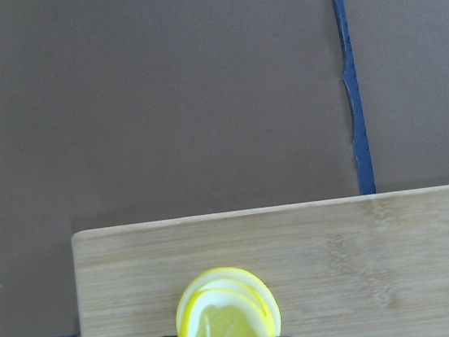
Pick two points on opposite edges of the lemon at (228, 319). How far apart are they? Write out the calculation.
Physical span ≈ 3.3 cm
Opposite edges: (185, 319), (264, 319)
Span in the image = 264 - 185 = 79 px
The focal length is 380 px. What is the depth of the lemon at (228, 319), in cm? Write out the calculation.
Depth = focal length * physical span / span in the image = 380 * 3.3 / 79 = 15.9 cm
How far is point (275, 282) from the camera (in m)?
0.223
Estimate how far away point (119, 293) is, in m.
0.226
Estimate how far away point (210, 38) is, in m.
0.249
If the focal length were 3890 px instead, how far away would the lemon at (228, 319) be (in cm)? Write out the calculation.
Depth = focal length * physical span / span in the image = 3890 * 3.3 / 79 = 162.5 cm
